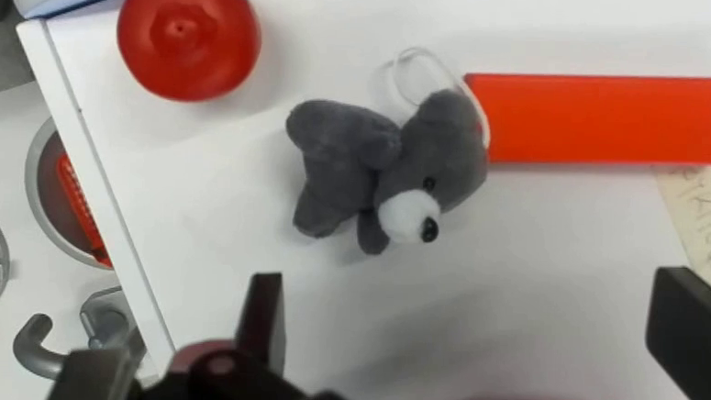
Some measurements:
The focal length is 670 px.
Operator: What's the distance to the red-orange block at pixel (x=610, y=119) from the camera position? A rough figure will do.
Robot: About 226 mm.
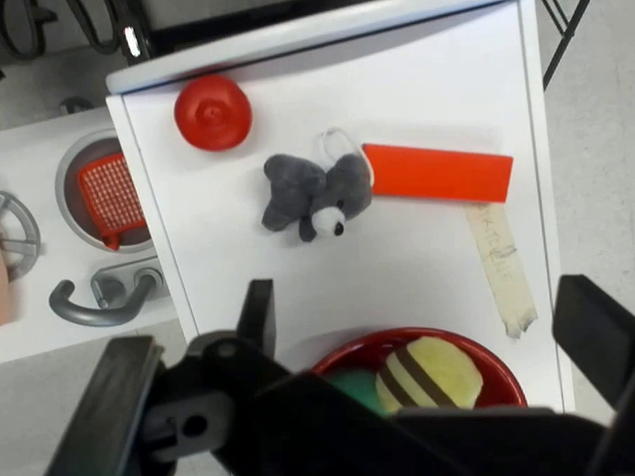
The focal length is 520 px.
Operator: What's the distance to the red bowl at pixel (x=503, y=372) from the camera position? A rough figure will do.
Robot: About 310 mm.
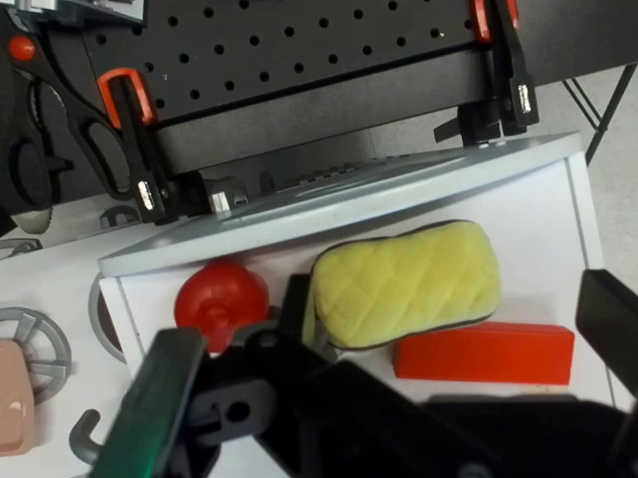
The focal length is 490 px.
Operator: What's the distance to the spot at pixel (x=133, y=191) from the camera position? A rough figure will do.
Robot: About 334 mm.
